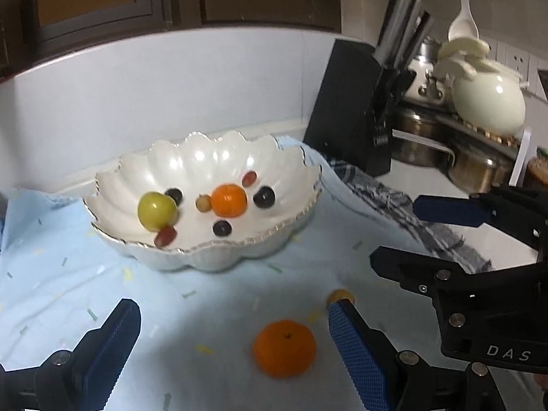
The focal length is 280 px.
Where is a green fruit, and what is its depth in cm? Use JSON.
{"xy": [156, 209], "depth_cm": 30.3}
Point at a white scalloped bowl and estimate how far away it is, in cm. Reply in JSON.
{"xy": [196, 164], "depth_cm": 42.0}
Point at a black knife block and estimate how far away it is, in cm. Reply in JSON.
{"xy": [343, 128], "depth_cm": 41.0}
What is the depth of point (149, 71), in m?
0.353
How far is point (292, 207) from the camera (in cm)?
31.5
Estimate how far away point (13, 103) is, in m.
0.271
